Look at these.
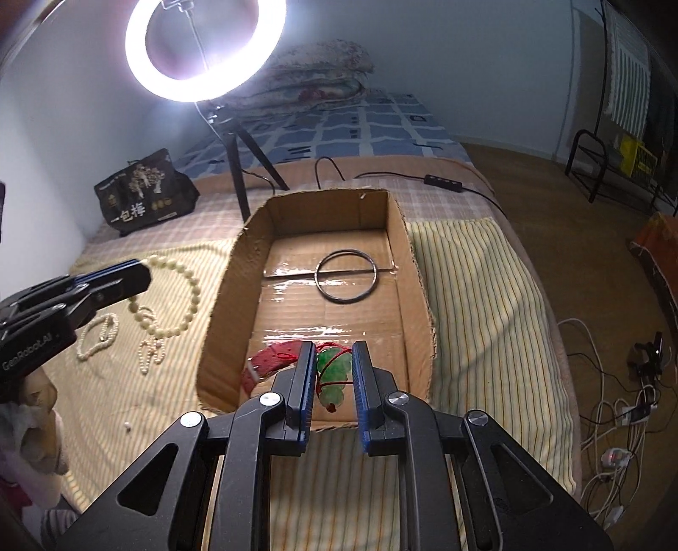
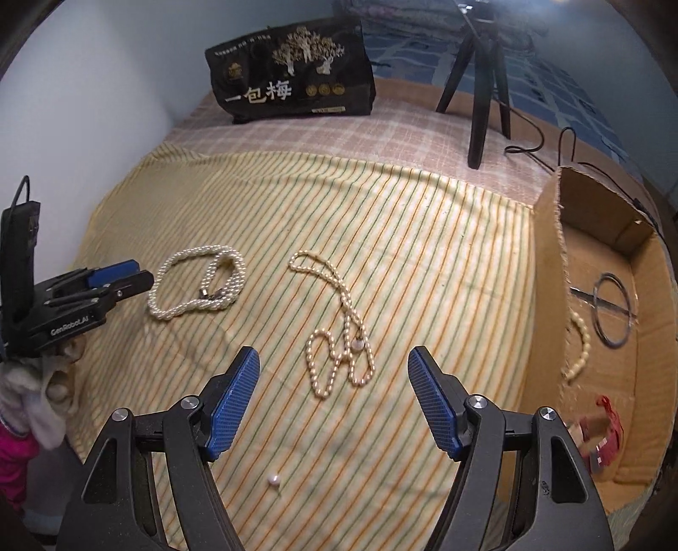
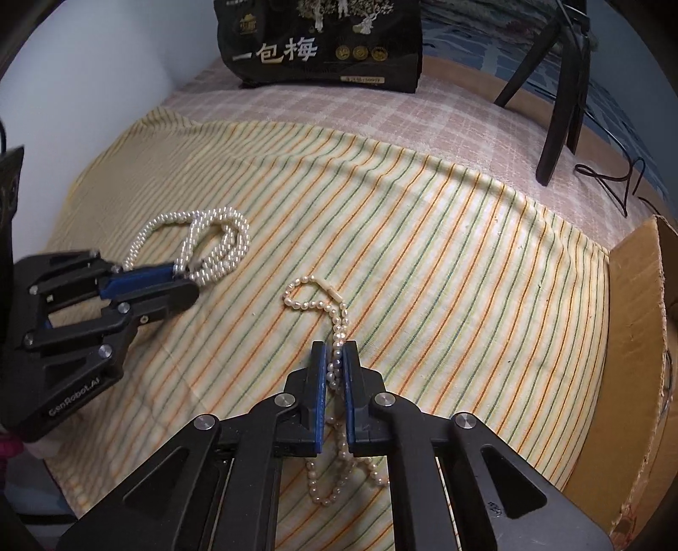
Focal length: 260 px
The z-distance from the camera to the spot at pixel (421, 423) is 6.5 cm.
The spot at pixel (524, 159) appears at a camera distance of 16.4 cm.
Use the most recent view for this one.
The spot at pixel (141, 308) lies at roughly 10.8 cm from the camera.
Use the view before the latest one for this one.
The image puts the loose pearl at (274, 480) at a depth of 13.7 cm.
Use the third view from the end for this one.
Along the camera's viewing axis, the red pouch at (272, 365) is 17.2 cm out.
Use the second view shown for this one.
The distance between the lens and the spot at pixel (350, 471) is 13.7 cm.
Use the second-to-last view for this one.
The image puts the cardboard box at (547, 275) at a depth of 13.9 cm.
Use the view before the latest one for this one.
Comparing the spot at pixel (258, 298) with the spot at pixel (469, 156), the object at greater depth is the spot at pixel (469, 156).
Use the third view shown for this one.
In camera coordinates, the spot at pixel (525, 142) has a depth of 17.2 cm.
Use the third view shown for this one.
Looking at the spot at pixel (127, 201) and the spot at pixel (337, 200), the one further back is the spot at pixel (127, 201).
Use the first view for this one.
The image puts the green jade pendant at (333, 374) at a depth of 11.9 cm.
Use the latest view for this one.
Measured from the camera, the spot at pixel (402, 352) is 11.8 cm away.
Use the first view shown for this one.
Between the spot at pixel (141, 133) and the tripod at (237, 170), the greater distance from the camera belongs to the spot at pixel (141, 133).
